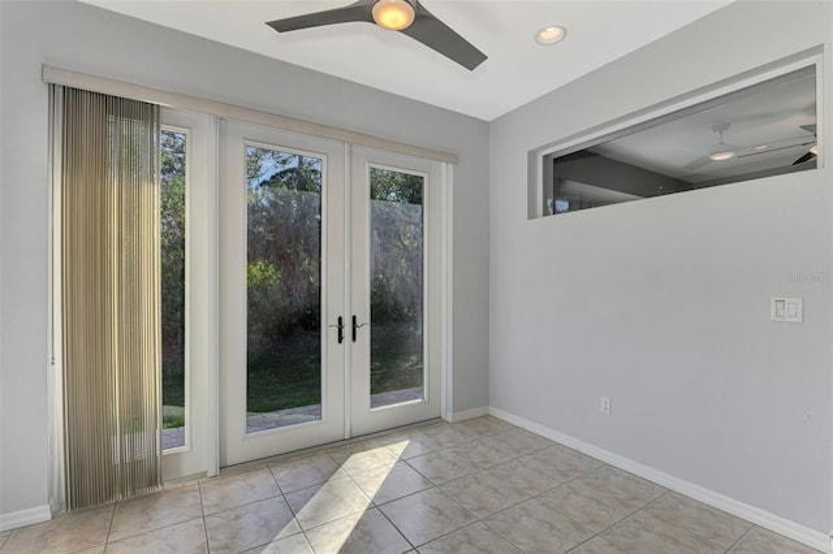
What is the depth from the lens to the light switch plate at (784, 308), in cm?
205.3
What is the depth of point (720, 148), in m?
2.395
